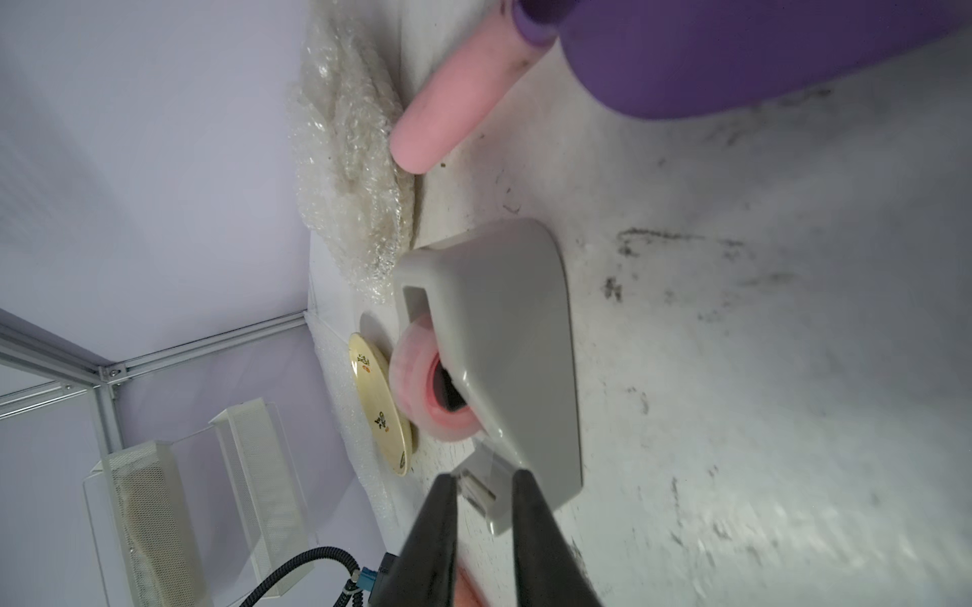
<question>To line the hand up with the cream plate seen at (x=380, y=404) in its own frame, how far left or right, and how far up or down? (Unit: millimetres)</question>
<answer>To line the gripper up with the cream plate seen at (x=380, y=404) in its own frame, it should move 128 mm left and 214 mm down.</answer>
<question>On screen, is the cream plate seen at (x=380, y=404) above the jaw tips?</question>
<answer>Yes.</answer>
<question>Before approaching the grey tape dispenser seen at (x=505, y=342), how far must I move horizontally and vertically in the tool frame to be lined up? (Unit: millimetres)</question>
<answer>Move the gripper 8 mm right and 20 mm up.</answer>
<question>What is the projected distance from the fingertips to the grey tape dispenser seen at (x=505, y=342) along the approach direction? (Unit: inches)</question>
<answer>1.6 in along the approach axis.</answer>
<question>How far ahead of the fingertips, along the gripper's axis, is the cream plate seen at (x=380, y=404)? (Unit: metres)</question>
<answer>Estimated 0.266 m.</answer>
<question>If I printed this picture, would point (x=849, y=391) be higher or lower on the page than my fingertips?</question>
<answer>Point (x=849, y=391) is higher in the picture.</answer>
